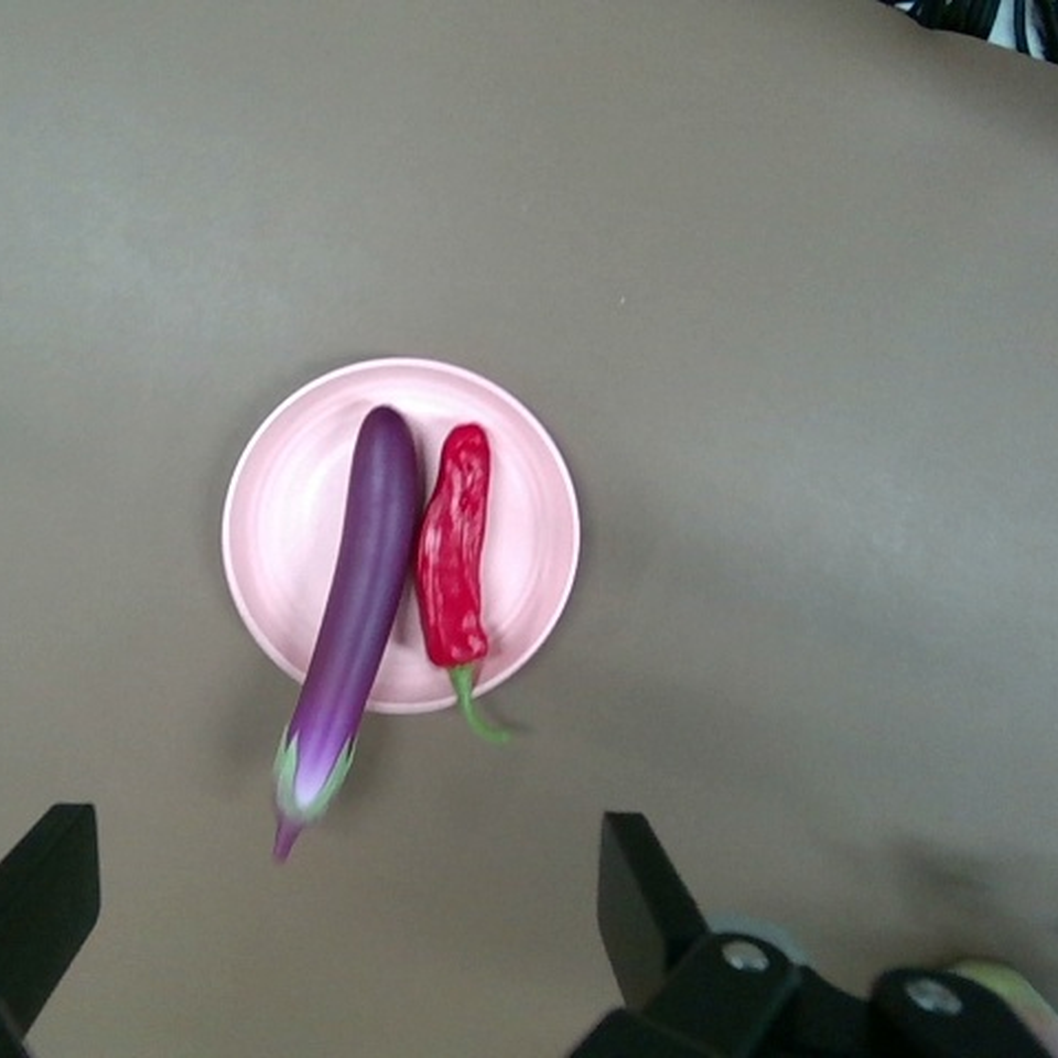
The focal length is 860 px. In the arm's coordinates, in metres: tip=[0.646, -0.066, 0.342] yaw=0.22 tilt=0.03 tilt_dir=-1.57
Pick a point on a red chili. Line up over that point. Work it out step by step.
Red chili: pixel (452, 549)
Where the gripper would land: (388, 590)
Error right in the picture ≈ 0.035 m
Error up in the picture ≈ 0.019 m
Picture right, in the arm's axes = (cos(yaw), sin(yaw)) = (cos(0.22), sin(0.22)) = (0.976, 0.218)
Picture up, in the arm's axes = (-sin(yaw), cos(yaw)) = (-0.218, 0.976)
Move = error right × picture right + error up × picture up = 0.035 × (0.976, 0.218) + 0.019 × (-0.218, 0.976) = (0.030, 0.026) m
Target = tip + move = (0.646, -0.066) + (0.030, 0.026) = (0.676, -0.040) m
Distance to move = √(0.030² + 0.026²) = 0.040 m
Lined up already (within 0.02 m)? 0.040 ≥ 0.02, so no
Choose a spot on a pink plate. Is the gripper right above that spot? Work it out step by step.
Pink plate: pixel (289, 516)
Where the gripper would land: (388, 590)
Error right in the picture ≈ -0.058 m
Error up in the picture ≈ 0.035 m
Picture right, in the arm's axes = (cos(yaw), sin(yaw)) = (cos(0.22), sin(0.22)) = (0.976, 0.218)
Picture up, in the arm's axes = (-sin(yaw), cos(yaw)) = (-0.218, 0.976)
Move = error right × picture right + error up × picture up = -0.058 × (0.976, 0.218) + 0.035 × (-0.218, 0.976) = (-0.064, 0.022) m
Target = tip + move = (0.646, -0.066) + (-0.064, 0.022) = (0.582, -0.044) m
Distance to move = √((-0.064)² + 0.022²) = 0.068 m
Lined up (within 0.02 m)? 0.068 ≥ 0.02, so no
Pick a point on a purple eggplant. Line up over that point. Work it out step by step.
Purple eggplant: pixel (358, 596)
Where the gripper would land: (388, 590)
Error right in the picture ≈ -0.016 m
Error up in the picture ≈ -0.004 m
Picture right, in the arm's axes = (cos(yaw), sin(yaw)) = (cos(0.22), sin(0.22)) = (0.976, 0.218)
Picture up, in the arm's axes = (-sin(yaw), cos(yaw)) = (-0.218, 0.976)
Move = error right × picture right + error up × picture up = -0.016 × (0.976, 0.218) + (-0.004) × (-0.218, 0.976) = (-0.015, -0.007) m
Target = tip + move = (0.646, -0.066) + (-0.015, -0.007) = (0.631, -0.073) m
Distance to move = √((-0.015)² + (-0.007)²) = 0.017 m
Lined up already (within 0.02 m)? 0.017 < 0.02, so yes
